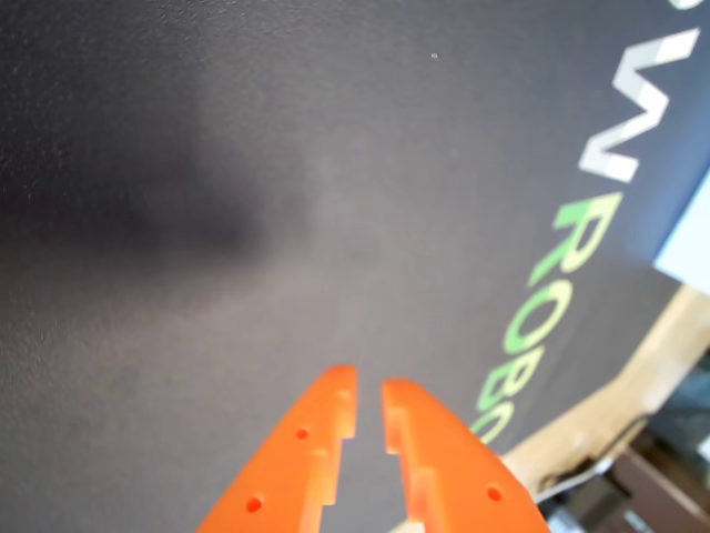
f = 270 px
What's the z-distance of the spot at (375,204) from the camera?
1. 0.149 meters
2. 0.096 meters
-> 1. 0.149 meters
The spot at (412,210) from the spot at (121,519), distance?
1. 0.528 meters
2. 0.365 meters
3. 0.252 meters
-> 3. 0.252 meters
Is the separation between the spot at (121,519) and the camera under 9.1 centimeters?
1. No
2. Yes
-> 1. No
